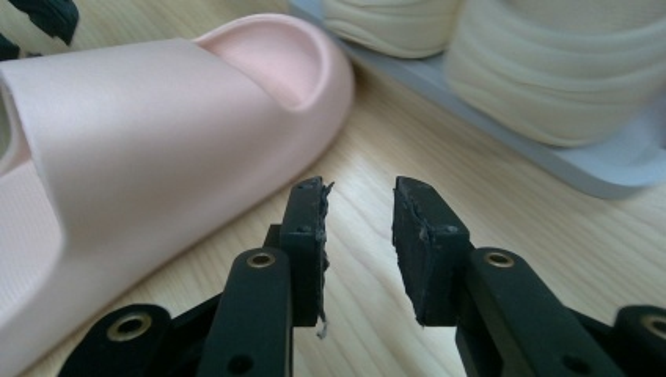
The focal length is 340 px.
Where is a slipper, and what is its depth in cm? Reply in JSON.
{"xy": [157, 131], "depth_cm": 13.0}
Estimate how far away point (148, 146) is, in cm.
12.8
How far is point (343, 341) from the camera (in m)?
0.14
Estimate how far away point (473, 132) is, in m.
0.17
